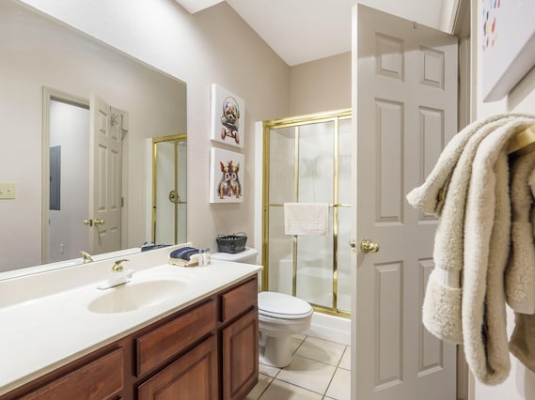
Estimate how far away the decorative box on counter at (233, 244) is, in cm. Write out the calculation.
Opposite edges: (216, 243), (247, 240)
Actual span ~ 24.1 cm
Span in the image = sqrt((247 - 216)**2 + (243 - 240)**2) = 31 px
Focal length ~ 270 px
Distance from the camera = focal length * actual span / span in the image = 270 * 24.1 / 31 = 209.9 cm
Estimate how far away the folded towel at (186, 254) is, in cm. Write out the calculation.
Opposite edges: (172, 251), (197, 253)
Actual span ~ 15.4 cm
Span in the image = sqrt((197 - 172)**2 + (253 - 251)**2) = 25 px
Distance from the camera = focal length * actual span / span in the image = 270 * 15.4 / 25 = 166.3 cm
